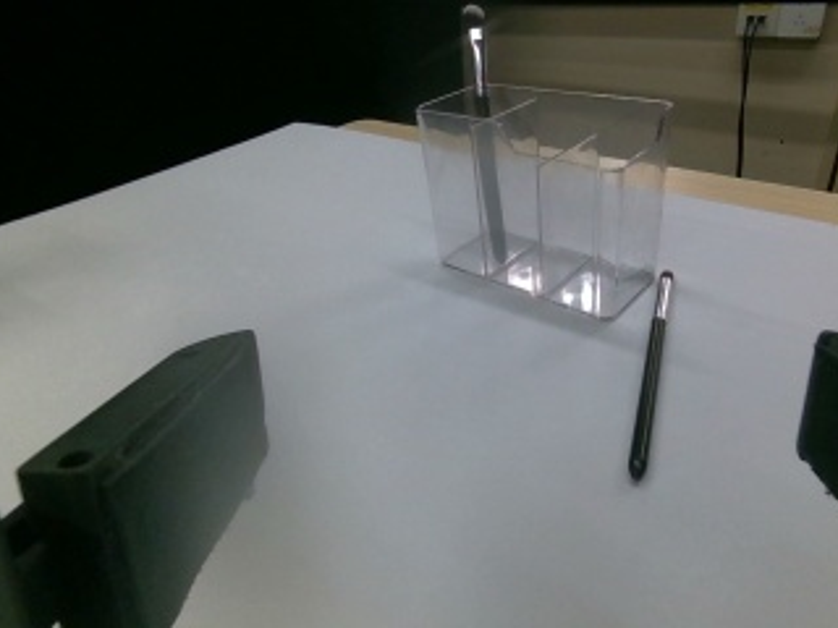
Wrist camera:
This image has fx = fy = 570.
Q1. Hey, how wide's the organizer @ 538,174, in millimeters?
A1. Approx. 130 millimeters.

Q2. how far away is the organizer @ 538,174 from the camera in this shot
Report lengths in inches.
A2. Approx. 11.0 inches.

